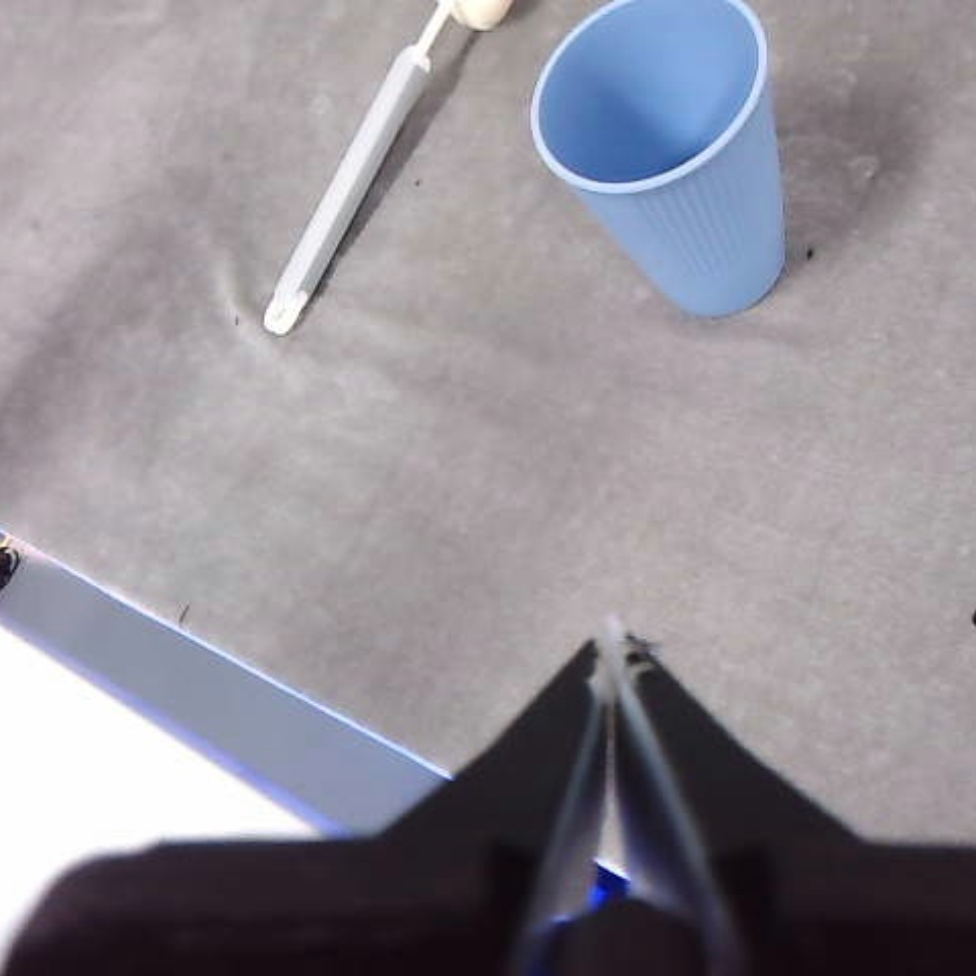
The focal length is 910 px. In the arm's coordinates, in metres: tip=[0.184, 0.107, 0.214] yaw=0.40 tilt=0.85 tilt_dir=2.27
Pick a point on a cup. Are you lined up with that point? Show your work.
Cup: at (649, 110)
Where the gripper would land if lowered straight down: (800, 805)
Error right in the picture ≈ -0.031 m
Error up in the picture ≈ 0.251 m
Picture right, in the arm's axes = (cos(yaw), sin(yaw)) = (cos(0.40), sin(0.40)) = (0.921, 0.389)
Picture up, in the arm's axes = (-sin(yaw), cos(yaw)) = (-0.389, 0.921)
Move = error right × picture right + error up × picture up = -0.031 × (0.921, 0.389) + 0.251 × (-0.389, 0.921) = (-0.126, 0.219) m
New position = tip + move = (0.184, 0.107) + (-0.126, 0.219) = (0.058, 0.326) m
Distance to move = √((-0.126)² + 0.219²) = 0.253 m
Lined up (within 0.02 m)? 0.253 ≥ 0.02, so no
